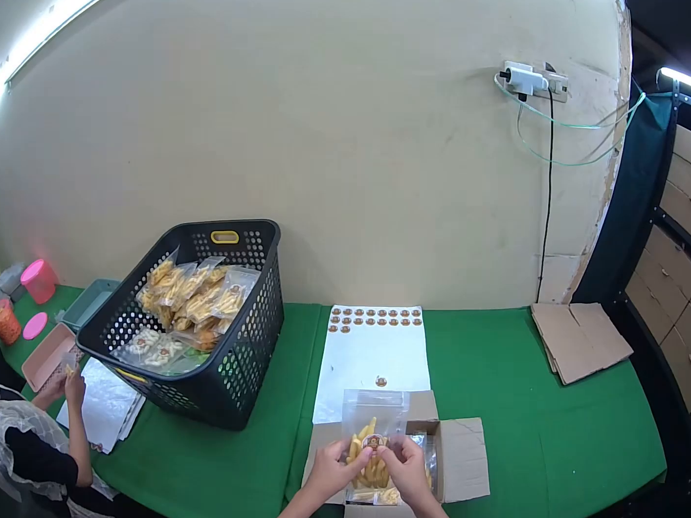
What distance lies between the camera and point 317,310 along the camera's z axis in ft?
3.407

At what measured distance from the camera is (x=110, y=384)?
73.4 cm

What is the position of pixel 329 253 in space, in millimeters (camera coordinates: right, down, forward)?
(-50, -18, 941)

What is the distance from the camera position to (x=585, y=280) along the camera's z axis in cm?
89.6

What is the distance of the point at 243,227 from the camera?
0.882 m

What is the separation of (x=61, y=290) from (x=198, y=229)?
1.210 m

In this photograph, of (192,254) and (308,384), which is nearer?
(308,384)

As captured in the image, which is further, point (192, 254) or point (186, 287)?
point (192, 254)

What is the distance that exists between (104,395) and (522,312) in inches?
60.57

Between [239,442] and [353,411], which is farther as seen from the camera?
[239,442]

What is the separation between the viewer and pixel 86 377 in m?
0.721

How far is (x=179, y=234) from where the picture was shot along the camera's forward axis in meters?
0.873

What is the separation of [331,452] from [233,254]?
2.377 feet

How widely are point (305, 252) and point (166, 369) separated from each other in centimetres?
54.8

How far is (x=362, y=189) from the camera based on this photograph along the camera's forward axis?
812mm

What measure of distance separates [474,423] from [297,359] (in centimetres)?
53.7

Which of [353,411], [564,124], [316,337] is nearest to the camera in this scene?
[353,411]

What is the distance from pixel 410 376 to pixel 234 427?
0.507 m

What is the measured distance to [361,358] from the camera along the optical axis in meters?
0.866

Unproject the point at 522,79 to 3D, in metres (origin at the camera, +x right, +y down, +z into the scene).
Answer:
(0.421, -0.415, 0.517)

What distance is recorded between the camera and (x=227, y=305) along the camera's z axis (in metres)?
0.715

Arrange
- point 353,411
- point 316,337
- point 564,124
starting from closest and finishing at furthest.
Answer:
1. point 353,411
2. point 564,124
3. point 316,337

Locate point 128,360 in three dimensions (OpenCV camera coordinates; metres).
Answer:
(-0.574, 0.278, 0.612)
